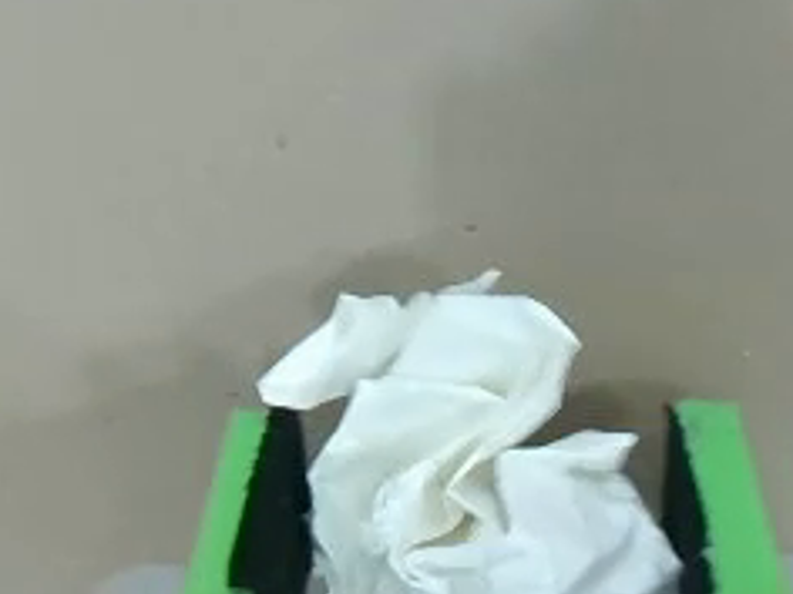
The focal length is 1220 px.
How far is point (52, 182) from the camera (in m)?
0.154
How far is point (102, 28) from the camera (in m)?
0.149
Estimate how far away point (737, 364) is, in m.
0.151
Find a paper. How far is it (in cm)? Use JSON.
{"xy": [488, 562], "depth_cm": 12.1}
